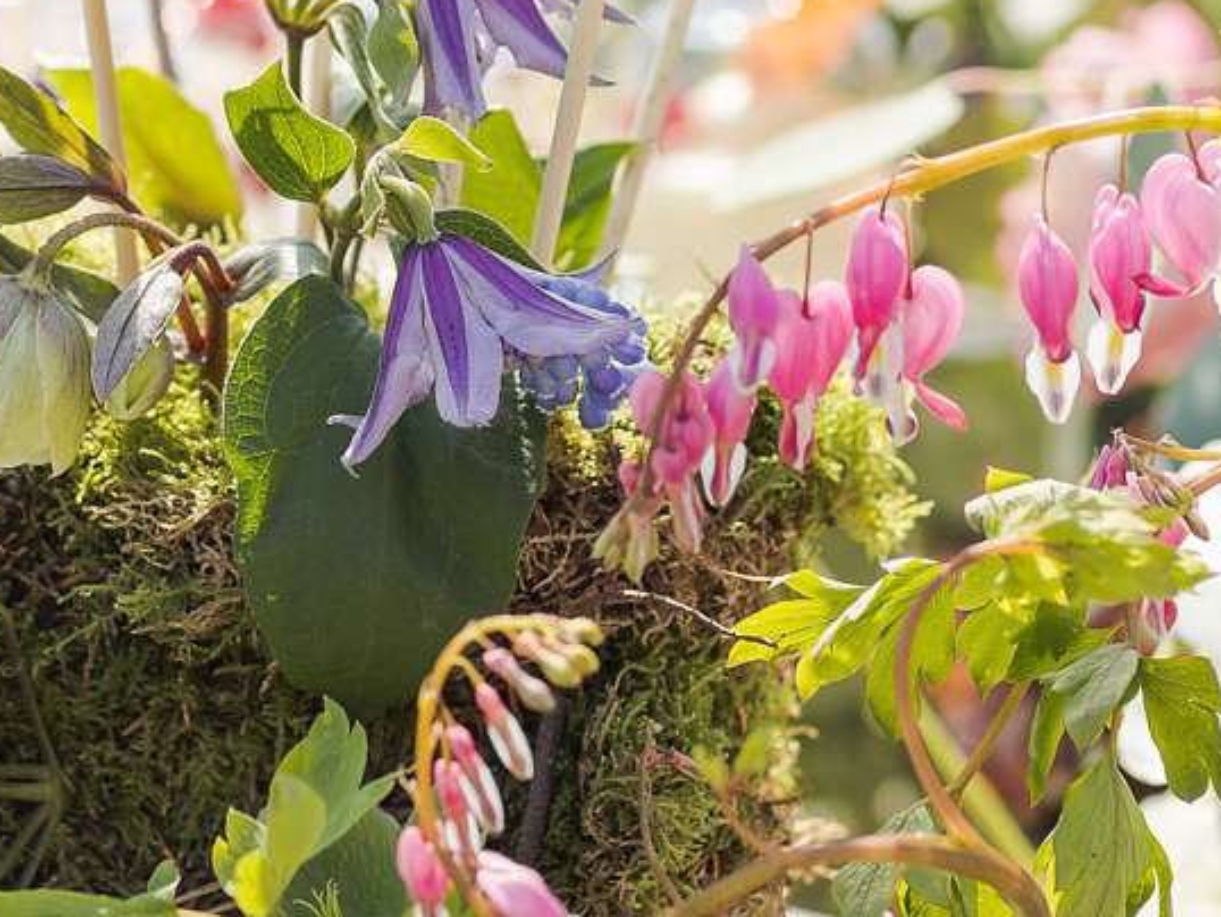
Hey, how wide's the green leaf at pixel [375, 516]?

3.8 centimeters

